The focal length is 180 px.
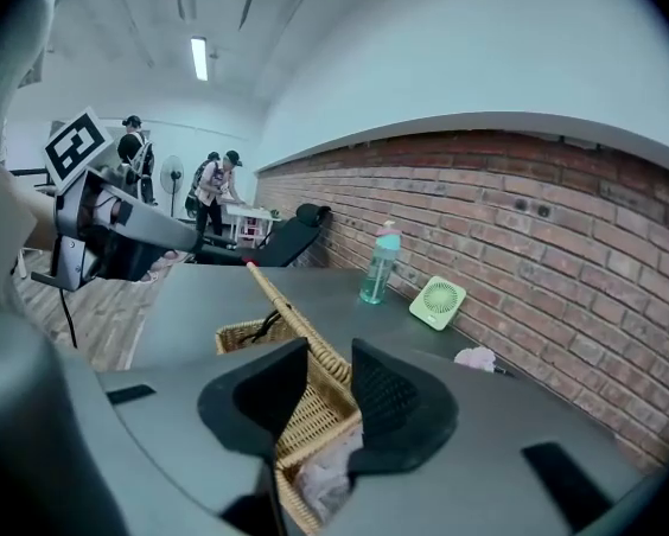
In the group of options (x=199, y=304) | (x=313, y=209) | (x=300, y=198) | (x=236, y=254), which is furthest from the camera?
(x=300, y=198)

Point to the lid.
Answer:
[292, 311]

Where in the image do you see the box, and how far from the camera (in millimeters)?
(230, 338), 219 millimeters

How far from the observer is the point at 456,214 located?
21.47 inches

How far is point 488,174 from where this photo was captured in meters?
0.44

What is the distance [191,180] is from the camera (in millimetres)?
3046

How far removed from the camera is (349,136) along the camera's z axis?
836 millimetres

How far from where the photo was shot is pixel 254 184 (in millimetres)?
3785

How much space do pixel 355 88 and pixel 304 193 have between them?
38.03 inches

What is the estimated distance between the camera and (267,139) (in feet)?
8.64

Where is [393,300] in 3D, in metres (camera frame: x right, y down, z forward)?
(0.223, 0.126, 0.660)

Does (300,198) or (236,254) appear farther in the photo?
(300,198)

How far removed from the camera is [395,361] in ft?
0.27

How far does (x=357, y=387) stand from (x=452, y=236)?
2.100ft

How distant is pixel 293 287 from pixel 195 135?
4.59 meters

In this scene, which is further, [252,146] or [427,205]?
[252,146]

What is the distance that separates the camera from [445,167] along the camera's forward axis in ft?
1.83

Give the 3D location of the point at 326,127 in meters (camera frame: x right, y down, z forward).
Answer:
(-0.052, -0.957, 1.012)

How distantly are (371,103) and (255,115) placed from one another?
4.12 metres
